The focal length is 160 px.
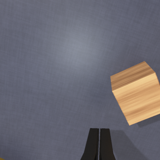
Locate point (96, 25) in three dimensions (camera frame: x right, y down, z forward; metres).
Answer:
(0.014, -0.045, 0.137)

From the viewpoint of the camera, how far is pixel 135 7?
0.13m

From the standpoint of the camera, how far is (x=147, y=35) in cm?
13.4

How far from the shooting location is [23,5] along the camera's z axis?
0.458ft

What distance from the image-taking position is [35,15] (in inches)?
5.56

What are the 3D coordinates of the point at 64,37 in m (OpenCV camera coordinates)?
(-0.013, -0.036, 0.144)

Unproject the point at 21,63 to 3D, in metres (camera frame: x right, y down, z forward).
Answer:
(-0.052, -0.015, 0.158)

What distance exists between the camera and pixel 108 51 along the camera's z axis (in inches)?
5.63

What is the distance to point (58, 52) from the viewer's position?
0.491 feet

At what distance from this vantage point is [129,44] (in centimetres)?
13.8

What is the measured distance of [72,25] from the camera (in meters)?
0.14

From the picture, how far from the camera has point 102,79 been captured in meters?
0.15
